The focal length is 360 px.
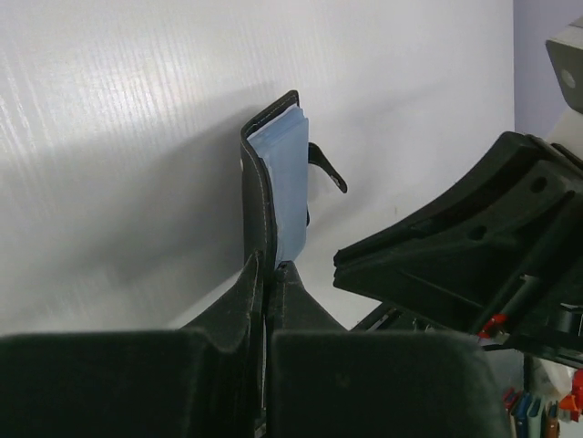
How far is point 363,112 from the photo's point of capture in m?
0.317

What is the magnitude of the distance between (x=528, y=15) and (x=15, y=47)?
68.9cm

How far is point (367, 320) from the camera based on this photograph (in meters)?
0.354

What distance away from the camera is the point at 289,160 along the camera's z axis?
0.630 ft

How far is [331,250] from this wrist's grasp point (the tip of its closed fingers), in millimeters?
159

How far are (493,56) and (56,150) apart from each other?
570 millimetres

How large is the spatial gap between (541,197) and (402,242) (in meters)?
0.072

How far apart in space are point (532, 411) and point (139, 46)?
85.2 centimetres

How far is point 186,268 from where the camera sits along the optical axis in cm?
21.4

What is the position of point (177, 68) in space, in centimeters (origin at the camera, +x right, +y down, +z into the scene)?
(-6.6, -8.7, 19.9)

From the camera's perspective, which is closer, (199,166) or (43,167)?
(43,167)

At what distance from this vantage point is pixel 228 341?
6.8 centimetres

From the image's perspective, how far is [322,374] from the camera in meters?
0.031

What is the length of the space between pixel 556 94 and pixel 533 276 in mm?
557

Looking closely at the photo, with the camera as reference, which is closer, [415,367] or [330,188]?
[415,367]

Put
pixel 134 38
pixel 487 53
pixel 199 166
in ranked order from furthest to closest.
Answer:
pixel 487 53, pixel 199 166, pixel 134 38

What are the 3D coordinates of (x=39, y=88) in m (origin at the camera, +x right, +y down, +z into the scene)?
(-0.113, -0.060, 0.157)

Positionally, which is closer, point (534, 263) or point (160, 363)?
point (160, 363)

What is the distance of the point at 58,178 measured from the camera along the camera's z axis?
6.49 inches

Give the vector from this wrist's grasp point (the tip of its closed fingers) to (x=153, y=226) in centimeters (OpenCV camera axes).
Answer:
(-7.2, -1.7, 4.9)

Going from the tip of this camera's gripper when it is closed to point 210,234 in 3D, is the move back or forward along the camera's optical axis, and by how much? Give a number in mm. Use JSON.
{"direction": "forward", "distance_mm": 74}

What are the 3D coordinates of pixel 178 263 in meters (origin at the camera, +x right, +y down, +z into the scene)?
(-0.068, 0.024, 0.211)

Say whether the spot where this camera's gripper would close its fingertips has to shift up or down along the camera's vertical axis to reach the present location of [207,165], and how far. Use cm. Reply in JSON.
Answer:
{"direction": "up", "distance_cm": 5.4}

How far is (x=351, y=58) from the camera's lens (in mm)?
299

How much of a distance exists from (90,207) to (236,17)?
144mm

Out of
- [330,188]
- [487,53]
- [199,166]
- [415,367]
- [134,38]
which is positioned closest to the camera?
[415,367]

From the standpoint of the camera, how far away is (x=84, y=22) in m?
0.166
